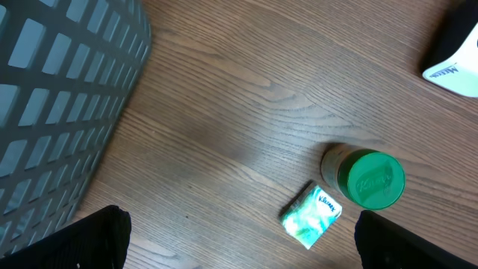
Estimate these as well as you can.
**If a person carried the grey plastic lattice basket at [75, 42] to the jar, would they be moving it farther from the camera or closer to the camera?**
Farther.

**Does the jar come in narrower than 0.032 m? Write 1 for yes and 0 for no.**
0

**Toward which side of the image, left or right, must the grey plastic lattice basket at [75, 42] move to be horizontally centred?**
Right.

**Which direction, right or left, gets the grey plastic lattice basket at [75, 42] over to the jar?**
Right.

